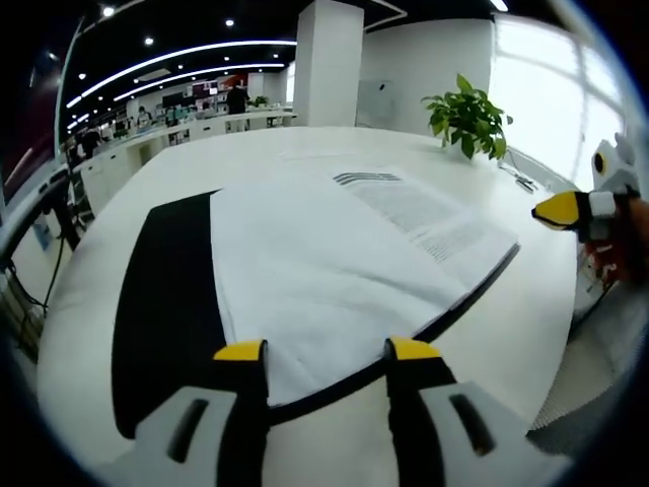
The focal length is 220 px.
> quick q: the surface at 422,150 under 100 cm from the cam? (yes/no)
Yes
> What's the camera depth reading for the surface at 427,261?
18.2 cm
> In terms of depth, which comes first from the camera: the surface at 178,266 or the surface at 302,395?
The surface at 302,395
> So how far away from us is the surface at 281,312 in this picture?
14.1 cm
